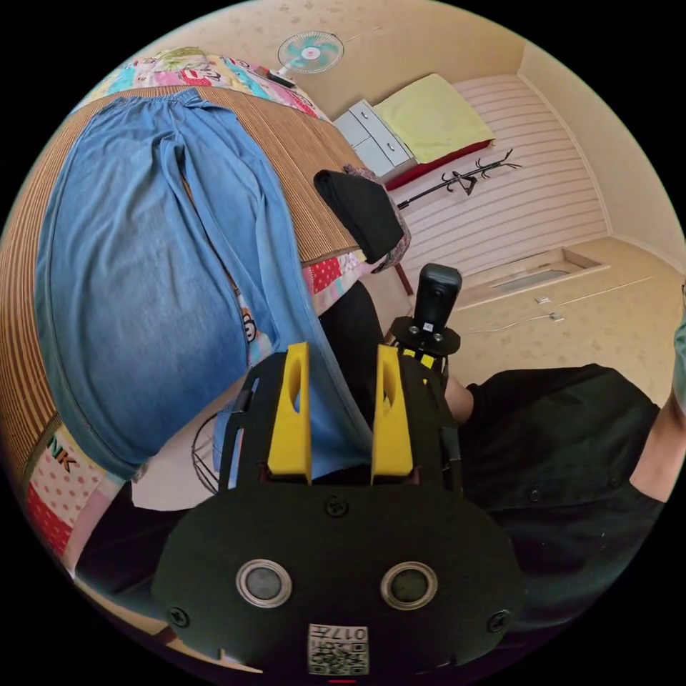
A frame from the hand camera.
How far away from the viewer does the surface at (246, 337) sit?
It's 29.4 cm away.
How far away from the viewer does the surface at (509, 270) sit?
It's 194.2 cm away.
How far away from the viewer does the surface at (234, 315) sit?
It's 26.4 cm away.
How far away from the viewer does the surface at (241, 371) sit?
It's 31.0 cm away.
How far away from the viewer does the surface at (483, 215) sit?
It's 173.7 cm away.
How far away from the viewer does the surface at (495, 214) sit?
It's 165.5 cm away.
